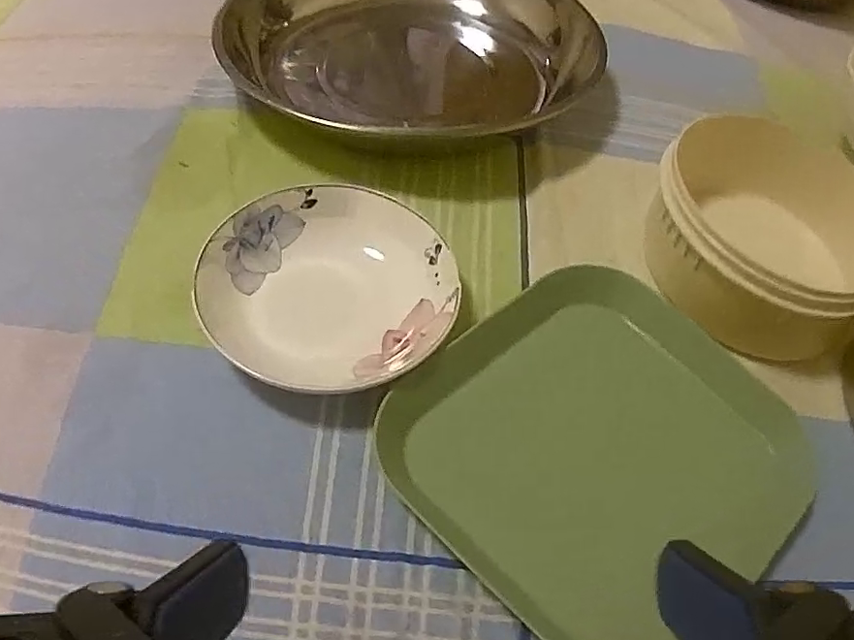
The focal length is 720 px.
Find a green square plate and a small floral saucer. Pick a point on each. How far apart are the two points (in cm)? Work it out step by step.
Green square plate: pixel (584, 430), depth ≈ 26.6 cm
Small floral saucer: pixel (326, 290), depth ≈ 28.9 cm
Gap across the image ≈ 11.4 cm
Depth gap = 28.9 - 26.6 = 2.3 cm
Distance = sqrt(gap across the image^2 + depth gap^2) = sqrt(11.4^2 + 2.3^2) = 11.6 cm
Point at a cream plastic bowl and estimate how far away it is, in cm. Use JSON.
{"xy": [767, 238], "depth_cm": 33.8}
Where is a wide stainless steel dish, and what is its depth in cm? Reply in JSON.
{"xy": [406, 45], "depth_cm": 38.6}
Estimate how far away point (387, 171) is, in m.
0.33
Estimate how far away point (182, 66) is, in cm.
36.4
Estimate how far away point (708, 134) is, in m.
0.31
